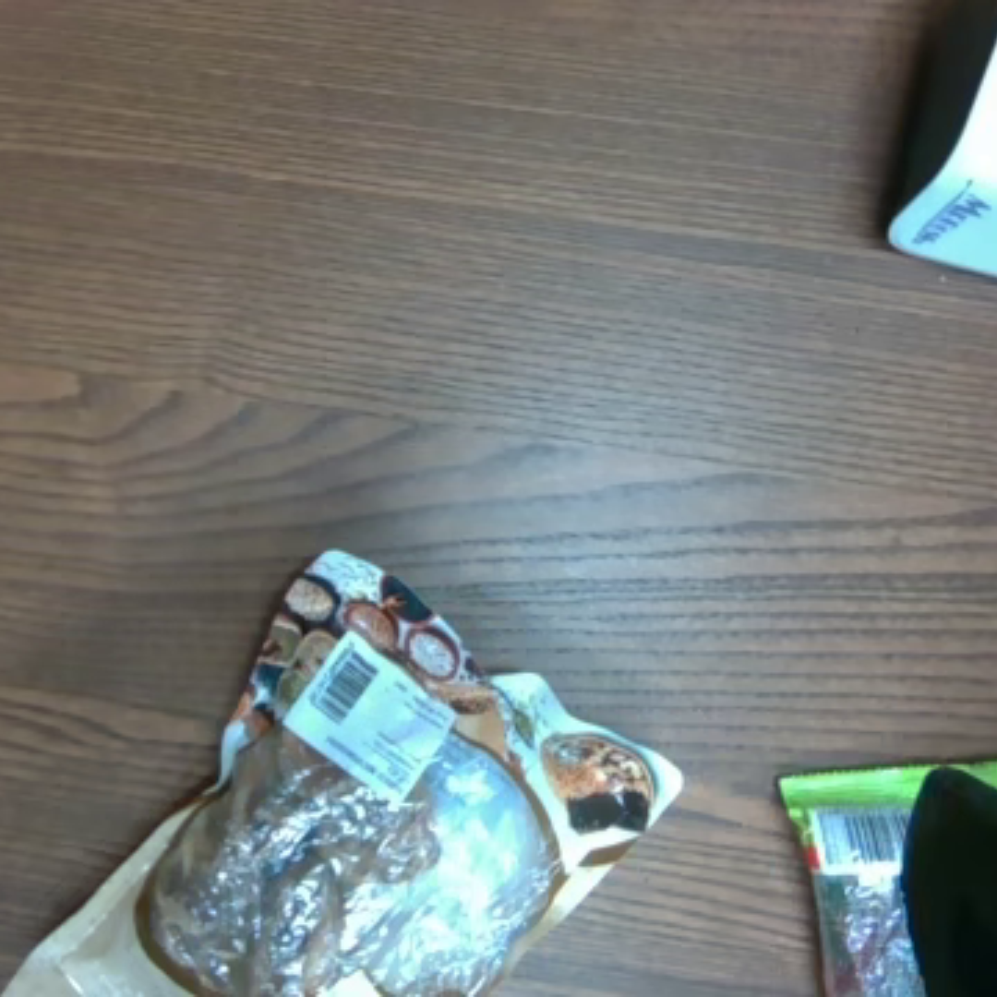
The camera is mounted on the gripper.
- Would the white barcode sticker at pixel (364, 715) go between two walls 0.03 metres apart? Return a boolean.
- False
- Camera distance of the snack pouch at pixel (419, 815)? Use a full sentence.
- Seen from the camera, the snack pouch at pixel (419, 815) lies at a depth of 0.301 metres.
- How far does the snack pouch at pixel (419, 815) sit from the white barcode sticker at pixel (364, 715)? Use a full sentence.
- The white barcode sticker at pixel (364, 715) and the snack pouch at pixel (419, 815) are 0.038 metres apart.
